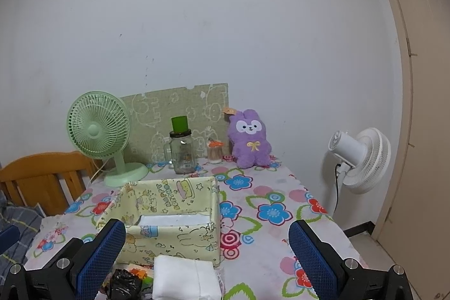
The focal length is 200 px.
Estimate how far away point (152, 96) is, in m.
0.694
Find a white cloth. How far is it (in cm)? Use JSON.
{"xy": [180, 281], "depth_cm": 22.0}
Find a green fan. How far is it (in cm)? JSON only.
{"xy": [98, 116], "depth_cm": 49.1}
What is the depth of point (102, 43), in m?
0.591
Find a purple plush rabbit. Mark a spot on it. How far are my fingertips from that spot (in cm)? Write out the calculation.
Where the fingertips would meet: pixel (208, 219), depth ≈ 12.9 cm
Purple plush rabbit: pixel (246, 131), depth ≈ 65.2 cm
Forward = object depth - fingertip depth = 65.2 - 12.9 = 52.3 cm
Right of the fingertips ≈ 13.3 cm
Down from the fingertips ≈ -15.0 cm
Total distance = sqrt(forward^2 + right^2 + down^2) = sqrt(52.3^2 + 13.3^2 + (-15.0)^2) = 56.0 cm
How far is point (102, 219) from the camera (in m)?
0.288
